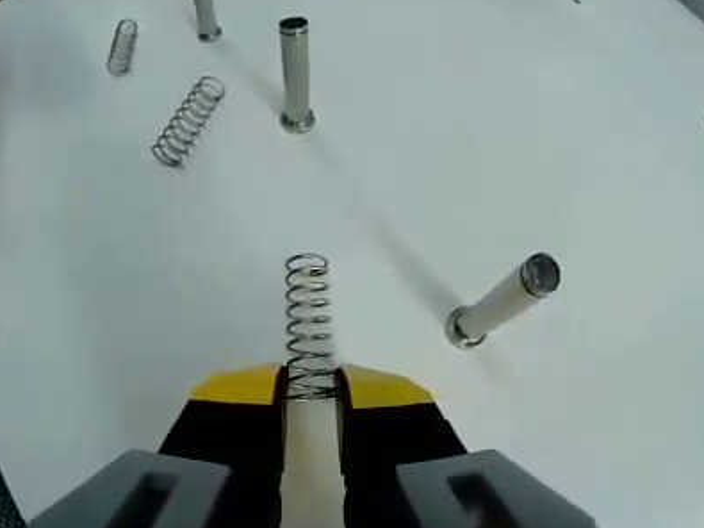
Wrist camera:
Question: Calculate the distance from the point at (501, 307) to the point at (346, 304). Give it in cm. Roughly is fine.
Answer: 6 centimeters

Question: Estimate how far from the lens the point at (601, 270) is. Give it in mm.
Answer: 164 millimeters

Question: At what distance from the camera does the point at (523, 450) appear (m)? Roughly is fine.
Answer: 0.12 meters

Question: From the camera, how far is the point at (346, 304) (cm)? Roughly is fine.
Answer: 14 centimeters

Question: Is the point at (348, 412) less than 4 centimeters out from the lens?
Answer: no

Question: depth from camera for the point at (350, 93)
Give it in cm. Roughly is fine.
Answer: 20 centimeters

